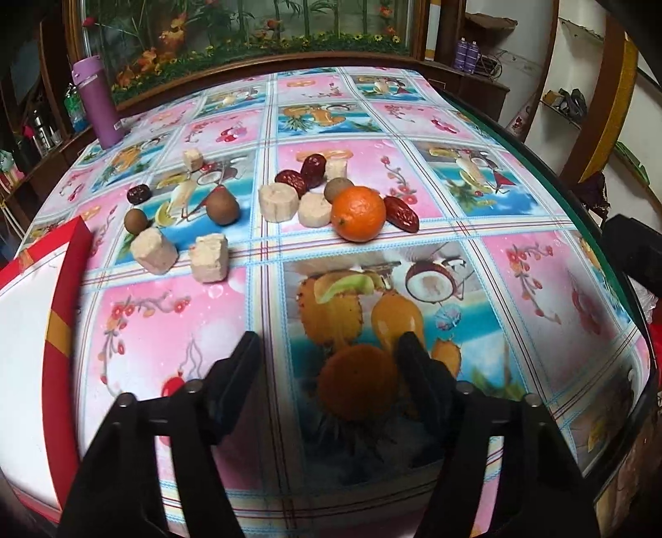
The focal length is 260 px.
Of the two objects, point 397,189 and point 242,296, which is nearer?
point 242,296

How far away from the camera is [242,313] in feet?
0.436

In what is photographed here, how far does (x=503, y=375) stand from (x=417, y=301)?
0.069 m

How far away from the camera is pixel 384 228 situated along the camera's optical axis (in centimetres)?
17.0

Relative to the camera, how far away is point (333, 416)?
10.2cm

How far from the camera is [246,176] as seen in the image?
20.6cm

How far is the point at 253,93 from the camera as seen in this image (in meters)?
0.371

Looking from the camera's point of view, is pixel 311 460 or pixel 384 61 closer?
pixel 311 460

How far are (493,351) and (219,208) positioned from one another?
7.62 inches

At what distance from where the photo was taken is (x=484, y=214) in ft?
0.600

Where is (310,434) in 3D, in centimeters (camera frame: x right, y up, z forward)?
(-0.8, -7.2, 9.7)

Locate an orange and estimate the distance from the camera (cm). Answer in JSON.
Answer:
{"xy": [358, 212], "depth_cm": 14.0}

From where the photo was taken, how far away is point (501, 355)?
11.5 cm

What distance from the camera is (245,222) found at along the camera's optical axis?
0.174m

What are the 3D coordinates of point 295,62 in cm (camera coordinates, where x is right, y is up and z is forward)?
(-15.0, 97.0, 86.8)

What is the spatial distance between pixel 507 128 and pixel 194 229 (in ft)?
5.018

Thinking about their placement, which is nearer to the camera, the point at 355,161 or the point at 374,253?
the point at 374,253

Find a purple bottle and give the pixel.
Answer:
(97, 103)

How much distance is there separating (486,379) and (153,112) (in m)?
0.702
